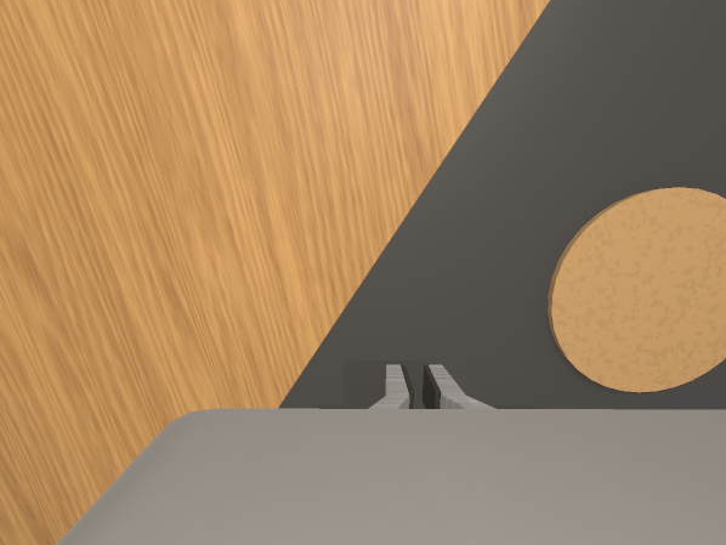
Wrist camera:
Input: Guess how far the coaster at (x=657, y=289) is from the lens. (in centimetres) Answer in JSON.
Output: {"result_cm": 17.6}
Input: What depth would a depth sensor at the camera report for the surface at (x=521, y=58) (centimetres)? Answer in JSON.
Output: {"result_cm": 16.4}
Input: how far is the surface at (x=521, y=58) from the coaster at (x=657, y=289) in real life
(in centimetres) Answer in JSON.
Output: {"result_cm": 12.9}
